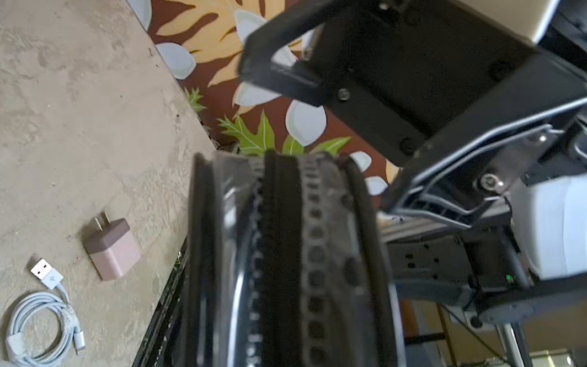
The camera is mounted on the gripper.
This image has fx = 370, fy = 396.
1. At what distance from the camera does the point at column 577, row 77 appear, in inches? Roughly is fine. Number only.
5
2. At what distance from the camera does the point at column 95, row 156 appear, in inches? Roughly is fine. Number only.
16
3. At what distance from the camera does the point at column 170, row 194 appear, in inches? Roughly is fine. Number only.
20
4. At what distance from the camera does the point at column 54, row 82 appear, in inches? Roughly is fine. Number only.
15
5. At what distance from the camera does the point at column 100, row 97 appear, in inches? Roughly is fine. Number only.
17
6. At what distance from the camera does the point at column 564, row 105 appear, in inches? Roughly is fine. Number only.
5
